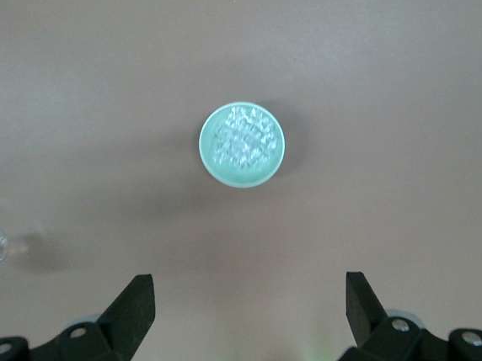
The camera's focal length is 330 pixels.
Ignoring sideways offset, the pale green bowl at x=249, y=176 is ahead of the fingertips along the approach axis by 37.5 centimeters.
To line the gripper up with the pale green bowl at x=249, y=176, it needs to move 2.1 centimeters left.
